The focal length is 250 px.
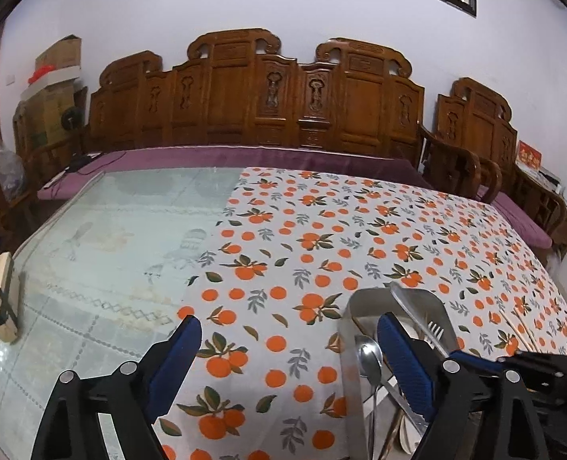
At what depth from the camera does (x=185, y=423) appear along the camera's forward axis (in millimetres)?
165

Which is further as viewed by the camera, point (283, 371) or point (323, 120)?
point (323, 120)

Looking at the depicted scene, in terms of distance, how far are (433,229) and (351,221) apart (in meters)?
0.193

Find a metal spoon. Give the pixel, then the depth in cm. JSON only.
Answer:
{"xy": [370, 357], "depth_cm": 21.3}

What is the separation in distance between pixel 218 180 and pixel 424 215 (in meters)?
0.503

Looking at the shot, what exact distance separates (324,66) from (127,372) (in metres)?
1.377

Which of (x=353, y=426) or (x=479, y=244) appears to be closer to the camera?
(x=353, y=426)

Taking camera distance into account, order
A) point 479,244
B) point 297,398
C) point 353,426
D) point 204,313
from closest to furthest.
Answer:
1. point 353,426
2. point 297,398
3. point 204,313
4. point 479,244

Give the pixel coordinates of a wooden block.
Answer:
(2, 298)

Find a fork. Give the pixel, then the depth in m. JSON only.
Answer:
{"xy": [437, 331], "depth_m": 0.227}

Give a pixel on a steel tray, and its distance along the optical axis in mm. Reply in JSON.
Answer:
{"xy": [347, 382], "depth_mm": 199}

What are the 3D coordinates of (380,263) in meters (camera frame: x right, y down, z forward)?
(0.154, 0.052, 0.366)

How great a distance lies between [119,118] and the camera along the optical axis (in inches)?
47.17

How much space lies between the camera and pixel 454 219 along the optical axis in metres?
0.516

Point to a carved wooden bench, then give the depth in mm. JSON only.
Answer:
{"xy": [250, 98], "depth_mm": 1152}

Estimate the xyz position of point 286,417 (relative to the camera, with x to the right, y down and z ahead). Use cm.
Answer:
(0.2, 17.5, 18.1)

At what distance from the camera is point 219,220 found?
1.458 ft

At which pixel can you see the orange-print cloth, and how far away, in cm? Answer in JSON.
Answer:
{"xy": [290, 234], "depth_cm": 41.7}

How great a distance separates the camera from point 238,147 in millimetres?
1155

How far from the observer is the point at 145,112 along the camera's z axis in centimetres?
118.7

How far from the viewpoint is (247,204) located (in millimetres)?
490

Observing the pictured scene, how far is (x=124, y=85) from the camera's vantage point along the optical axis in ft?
3.662

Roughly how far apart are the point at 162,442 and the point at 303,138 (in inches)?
50.23
